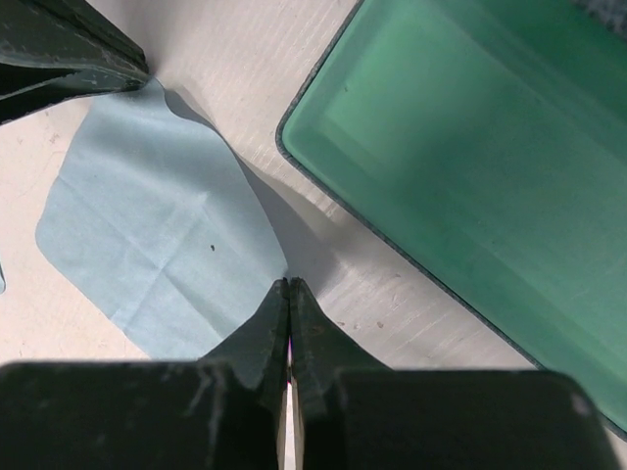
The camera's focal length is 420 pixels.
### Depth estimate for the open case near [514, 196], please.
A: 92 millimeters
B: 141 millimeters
B

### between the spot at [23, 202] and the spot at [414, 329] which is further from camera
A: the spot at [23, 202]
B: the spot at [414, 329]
A

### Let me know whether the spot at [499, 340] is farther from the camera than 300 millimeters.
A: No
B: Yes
A

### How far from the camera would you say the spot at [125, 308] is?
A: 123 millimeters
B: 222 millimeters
B

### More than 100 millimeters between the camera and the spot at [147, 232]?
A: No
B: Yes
B

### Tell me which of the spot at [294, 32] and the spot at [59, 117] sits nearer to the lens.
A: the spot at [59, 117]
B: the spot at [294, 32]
B

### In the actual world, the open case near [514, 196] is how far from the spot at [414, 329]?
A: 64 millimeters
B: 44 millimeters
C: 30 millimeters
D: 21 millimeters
A

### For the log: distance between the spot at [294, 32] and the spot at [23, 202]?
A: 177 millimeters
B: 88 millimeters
A

